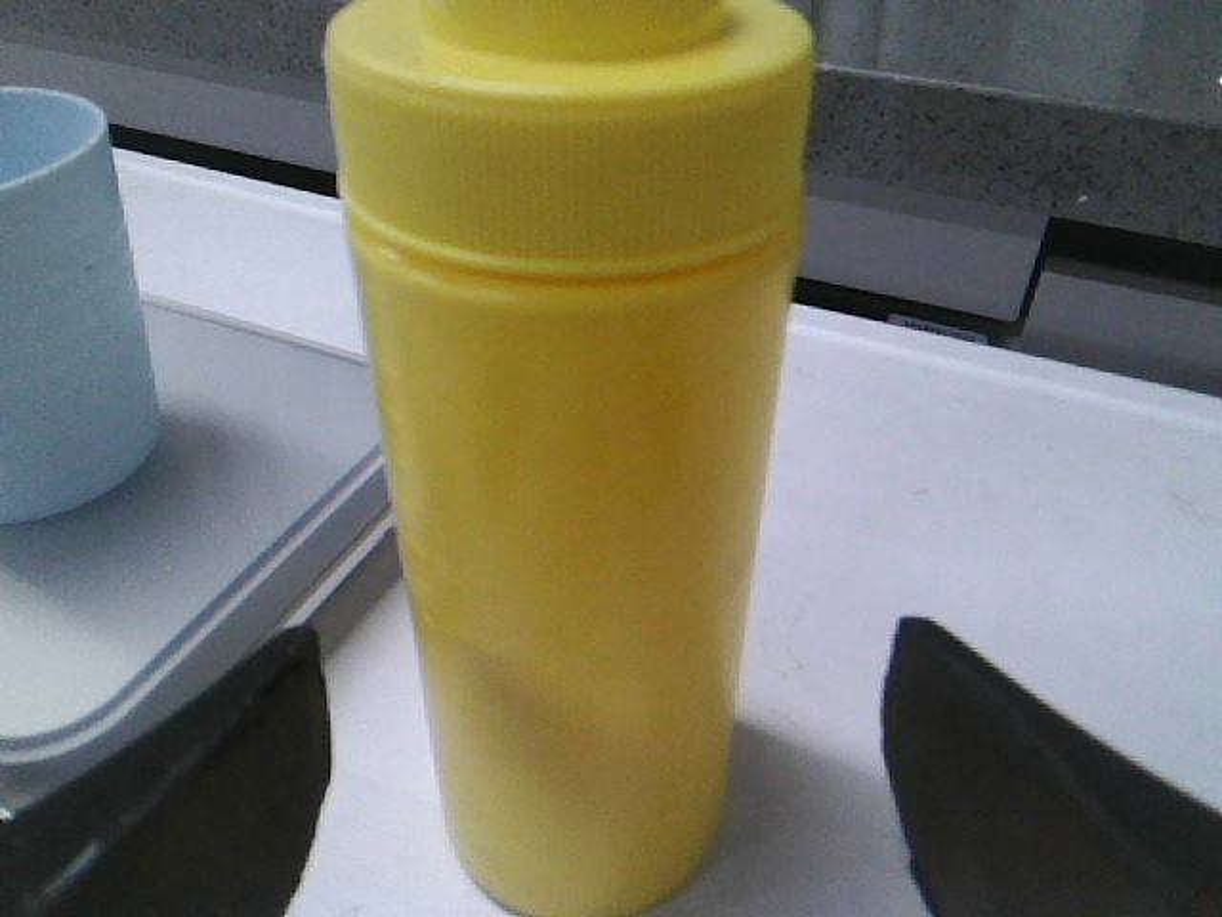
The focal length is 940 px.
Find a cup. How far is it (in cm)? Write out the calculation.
Pixel: (79, 396)
Edge pixels: (79, 98), (79, 503)
Size in the image = 503 - 98 = 405 px
Physical size ~ 9.4 cm
Distance from the camera = focal length * physical size / size in the image = 940 * 9.4 / 405 = 21.8 cm
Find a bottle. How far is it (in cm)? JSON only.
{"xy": [569, 172], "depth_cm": 9.8}
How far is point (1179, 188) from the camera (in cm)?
30.7
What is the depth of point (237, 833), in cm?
8.7
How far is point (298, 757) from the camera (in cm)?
10.0
